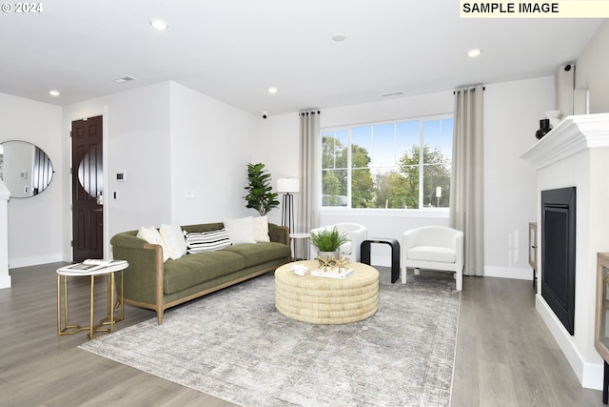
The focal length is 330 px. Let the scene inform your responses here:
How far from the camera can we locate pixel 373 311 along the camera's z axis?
3.19m

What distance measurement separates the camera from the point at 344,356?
92.8 inches

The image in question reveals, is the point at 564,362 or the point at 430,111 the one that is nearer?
the point at 564,362

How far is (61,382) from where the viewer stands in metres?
2.06

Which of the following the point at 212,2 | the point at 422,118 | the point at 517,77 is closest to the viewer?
the point at 212,2

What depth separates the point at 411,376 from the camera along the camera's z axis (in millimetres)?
2104

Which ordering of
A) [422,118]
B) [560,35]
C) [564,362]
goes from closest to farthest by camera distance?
[564,362]
[560,35]
[422,118]

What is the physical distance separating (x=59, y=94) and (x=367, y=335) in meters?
5.89

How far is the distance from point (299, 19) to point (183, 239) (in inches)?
105

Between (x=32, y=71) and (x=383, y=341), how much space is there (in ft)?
17.4

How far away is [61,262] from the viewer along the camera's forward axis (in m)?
5.94

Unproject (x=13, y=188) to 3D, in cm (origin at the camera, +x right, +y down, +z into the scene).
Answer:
(-478, -25, 545)

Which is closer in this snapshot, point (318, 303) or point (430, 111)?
point (318, 303)

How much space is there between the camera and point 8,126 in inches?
210

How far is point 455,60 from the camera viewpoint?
407cm

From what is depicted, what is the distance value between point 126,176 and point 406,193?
4539mm

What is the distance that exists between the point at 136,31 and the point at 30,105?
3735 mm

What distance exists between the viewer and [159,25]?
3.19 m

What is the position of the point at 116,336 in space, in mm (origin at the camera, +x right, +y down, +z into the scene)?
(-1541, 1093, 2717)

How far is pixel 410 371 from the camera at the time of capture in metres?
2.17

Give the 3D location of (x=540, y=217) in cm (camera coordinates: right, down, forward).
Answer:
(234, 14, 329)

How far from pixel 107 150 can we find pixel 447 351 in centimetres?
550
